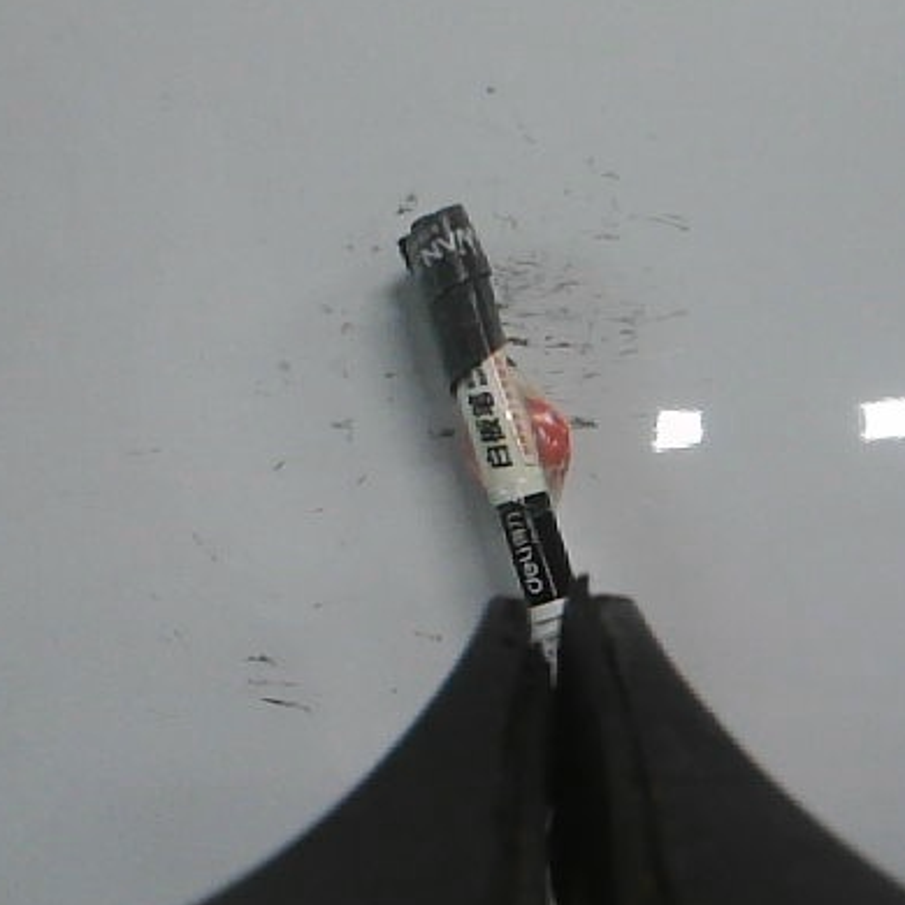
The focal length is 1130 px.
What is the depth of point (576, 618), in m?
0.116
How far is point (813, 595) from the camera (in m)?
0.328
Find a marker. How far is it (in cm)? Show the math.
Pixel: (449, 263)
Edge pixels: (471, 442), (530, 422)
Apparent size = √((530 − 471)² + (442 − 422)²) = 62 px
Actual size ≈ 1.4 cm
Distance from the camera = focal length × actual size / apparent size = 1130 × 1.4 / 62 = 25.5 cm
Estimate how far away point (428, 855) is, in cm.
7.2
